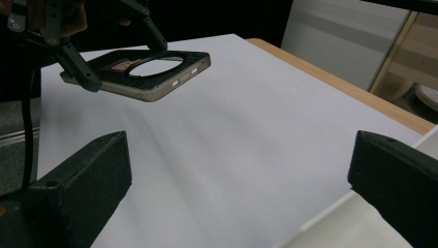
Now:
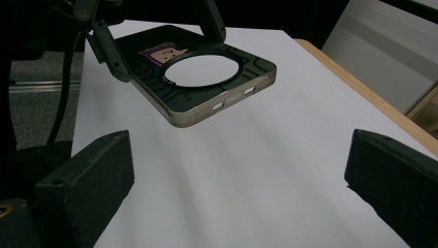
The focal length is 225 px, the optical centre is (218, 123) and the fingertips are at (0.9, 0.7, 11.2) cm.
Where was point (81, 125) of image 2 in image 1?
[44, 156]
